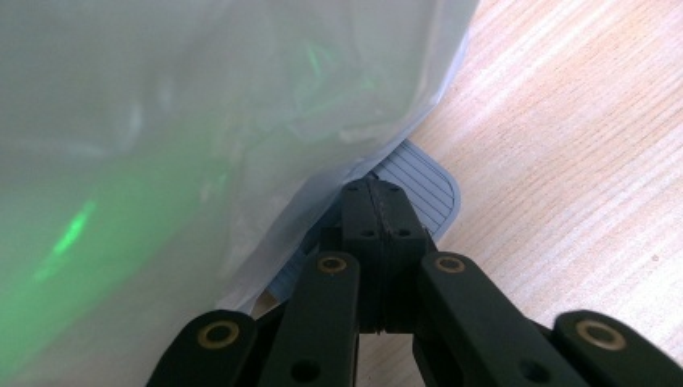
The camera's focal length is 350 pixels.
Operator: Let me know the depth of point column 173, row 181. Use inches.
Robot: Roughly 5.5 in.
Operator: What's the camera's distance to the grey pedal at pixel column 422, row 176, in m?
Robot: Somewhere near 0.113 m.
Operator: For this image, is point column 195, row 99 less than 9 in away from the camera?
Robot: Yes.
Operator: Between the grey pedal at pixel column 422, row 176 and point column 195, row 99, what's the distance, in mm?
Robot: I get 103 mm.
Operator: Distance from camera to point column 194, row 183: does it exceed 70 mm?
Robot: Yes.
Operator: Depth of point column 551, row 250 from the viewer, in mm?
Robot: Depth: 107 mm.
